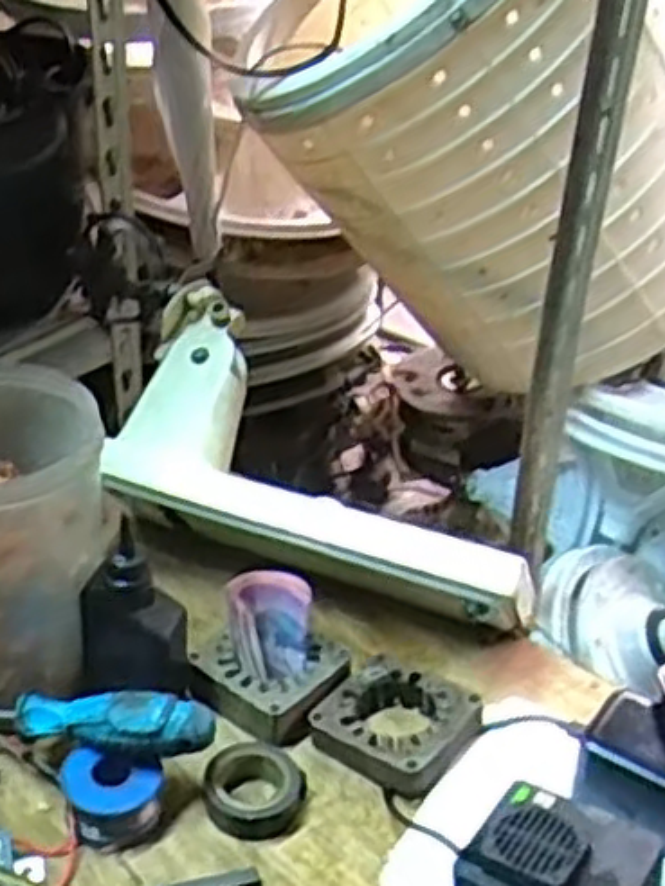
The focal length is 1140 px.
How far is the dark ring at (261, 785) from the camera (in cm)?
62.7
